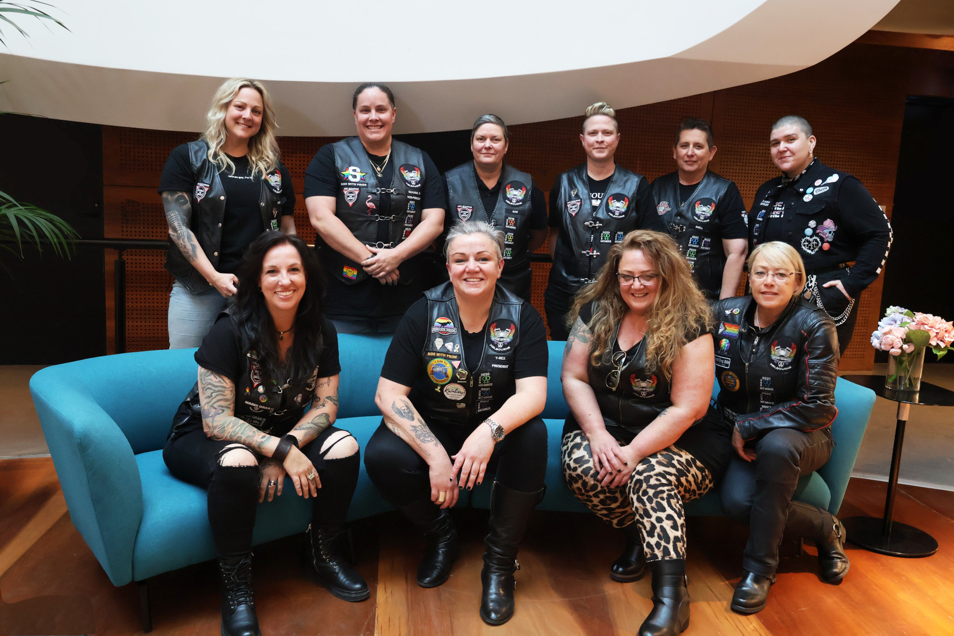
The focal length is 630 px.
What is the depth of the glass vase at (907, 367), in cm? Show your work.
Endpoints: (917, 348), (917, 391)
True span: about 16.9 cm
Apparent span = 391 - 348 = 43 px
Distance from the camera = focal length * true span / apparent span = 630 * 16.9 / 43 = 247.6 cm
